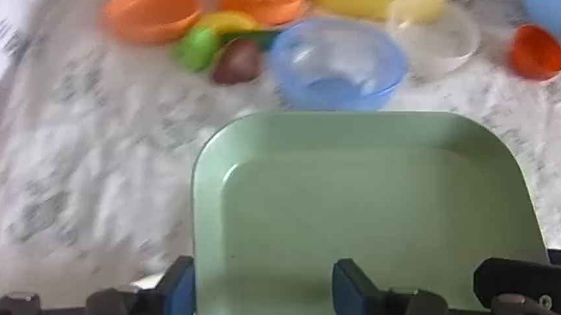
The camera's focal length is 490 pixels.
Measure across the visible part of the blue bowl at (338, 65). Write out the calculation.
Real size ≈ 11.0 cm
Edge pixels: (266, 64), (406, 64)
Size in the image = 406 - 266 = 140 px
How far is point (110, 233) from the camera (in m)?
0.304
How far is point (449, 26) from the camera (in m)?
0.477
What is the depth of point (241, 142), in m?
0.186
